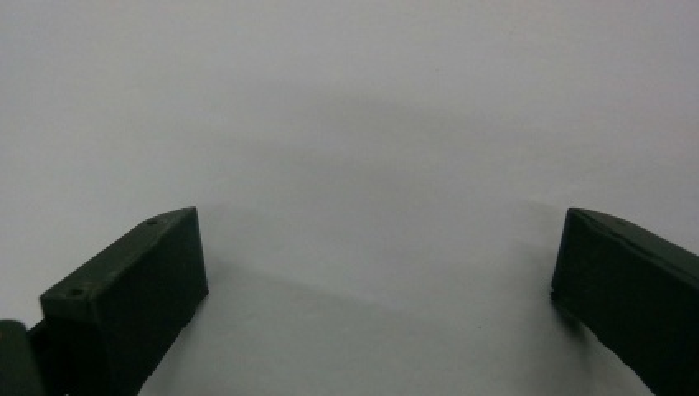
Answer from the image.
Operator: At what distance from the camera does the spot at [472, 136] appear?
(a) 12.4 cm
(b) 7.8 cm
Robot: (a) 12.4 cm
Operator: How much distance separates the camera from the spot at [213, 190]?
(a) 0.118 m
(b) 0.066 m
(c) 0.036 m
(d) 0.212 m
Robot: (a) 0.118 m
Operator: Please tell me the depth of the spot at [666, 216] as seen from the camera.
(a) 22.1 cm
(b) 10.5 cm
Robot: (b) 10.5 cm
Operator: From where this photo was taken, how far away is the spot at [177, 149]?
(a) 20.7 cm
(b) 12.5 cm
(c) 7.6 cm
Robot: (b) 12.5 cm
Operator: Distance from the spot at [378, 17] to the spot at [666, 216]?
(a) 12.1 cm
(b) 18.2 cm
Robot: (a) 12.1 cm
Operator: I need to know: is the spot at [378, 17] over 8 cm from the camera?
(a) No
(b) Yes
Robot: (b) Yes
